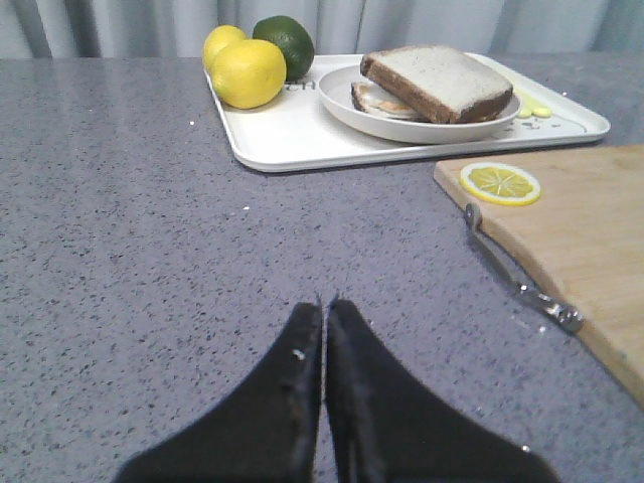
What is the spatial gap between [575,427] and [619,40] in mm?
797

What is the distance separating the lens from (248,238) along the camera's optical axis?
1.059 feet

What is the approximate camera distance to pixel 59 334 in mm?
251

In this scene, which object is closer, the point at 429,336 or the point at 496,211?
the point at 429,336

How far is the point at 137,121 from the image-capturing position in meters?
0.466

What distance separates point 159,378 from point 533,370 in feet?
0.596

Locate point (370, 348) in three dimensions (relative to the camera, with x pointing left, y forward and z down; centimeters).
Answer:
(-0.9, 9.4, 2.5)

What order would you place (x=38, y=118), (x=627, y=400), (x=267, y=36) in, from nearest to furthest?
1. (x=627, y=400)
2. (x=38, y=118)
3. (x=267, y=36)

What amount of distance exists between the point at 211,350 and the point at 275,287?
55 mm

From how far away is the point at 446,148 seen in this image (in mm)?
431

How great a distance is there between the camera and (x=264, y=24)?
54.7 cm

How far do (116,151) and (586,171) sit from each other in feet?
1.260

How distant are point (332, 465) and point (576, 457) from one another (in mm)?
104

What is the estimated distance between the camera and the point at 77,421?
213 mm

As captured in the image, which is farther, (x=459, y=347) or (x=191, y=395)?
(x=459, y=347)

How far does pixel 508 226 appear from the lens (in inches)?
12.73

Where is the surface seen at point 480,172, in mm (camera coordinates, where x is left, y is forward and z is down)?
(-121, 379, -36)

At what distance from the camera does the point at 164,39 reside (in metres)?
0.661

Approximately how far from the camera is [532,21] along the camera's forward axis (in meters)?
0.760

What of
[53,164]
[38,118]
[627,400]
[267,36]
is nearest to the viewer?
[627,400]

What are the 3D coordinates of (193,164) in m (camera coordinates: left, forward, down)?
(0.105, 0.403, -0.044)

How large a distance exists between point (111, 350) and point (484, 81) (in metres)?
0.399

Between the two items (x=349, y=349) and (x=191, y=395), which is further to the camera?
(x=191, y=395)
